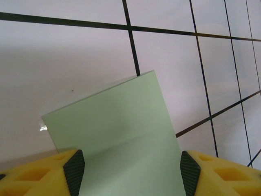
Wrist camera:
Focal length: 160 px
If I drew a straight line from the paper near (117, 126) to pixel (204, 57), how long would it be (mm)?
approximately 146 millimeters
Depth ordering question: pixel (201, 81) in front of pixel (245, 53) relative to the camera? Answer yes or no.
yes
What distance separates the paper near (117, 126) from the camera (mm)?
approximately 116 millimeters
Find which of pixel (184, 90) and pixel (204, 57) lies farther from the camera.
pixel (204, 57)
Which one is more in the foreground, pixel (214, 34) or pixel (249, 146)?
pixel (214, 34)
